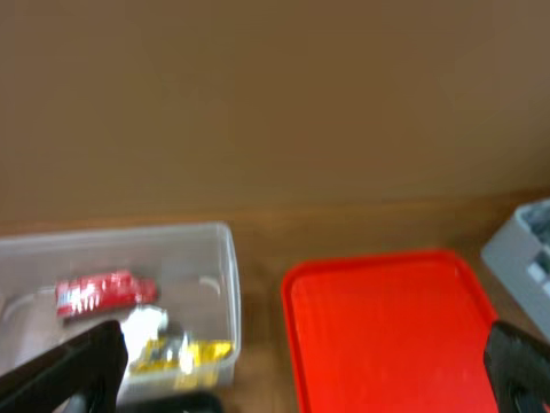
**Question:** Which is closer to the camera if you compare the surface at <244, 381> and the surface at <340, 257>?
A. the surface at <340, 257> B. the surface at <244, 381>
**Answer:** B.

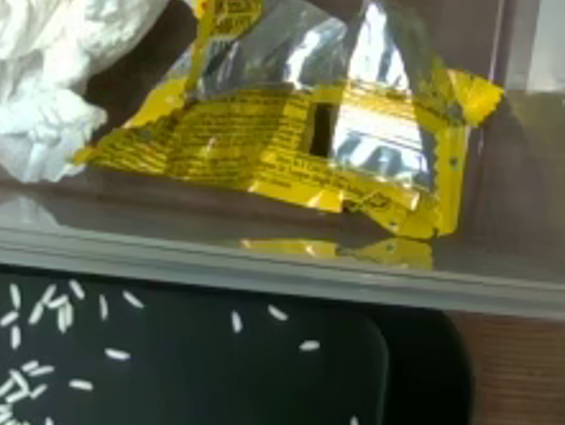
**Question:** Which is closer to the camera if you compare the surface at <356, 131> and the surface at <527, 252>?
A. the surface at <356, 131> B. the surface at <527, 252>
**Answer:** A.

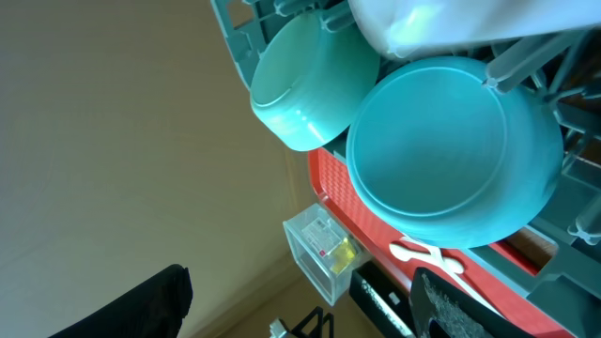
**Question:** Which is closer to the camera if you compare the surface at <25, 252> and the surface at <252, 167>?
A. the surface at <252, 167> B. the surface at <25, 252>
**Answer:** B.

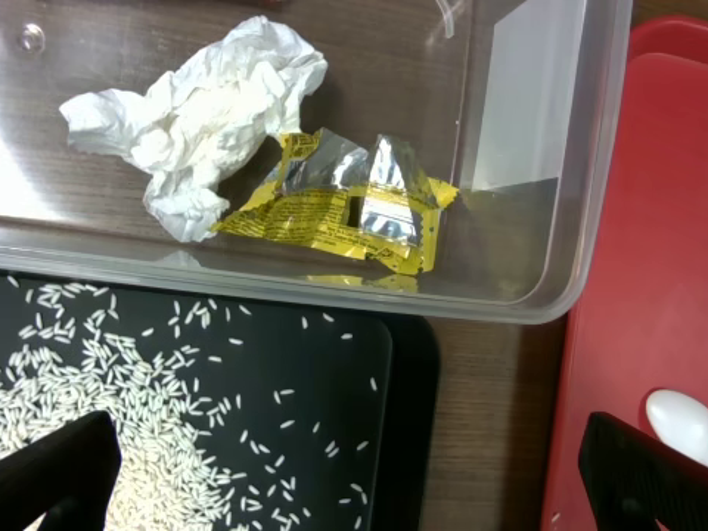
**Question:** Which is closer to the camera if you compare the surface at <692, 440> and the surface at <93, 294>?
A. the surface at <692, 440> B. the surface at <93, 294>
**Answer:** B.

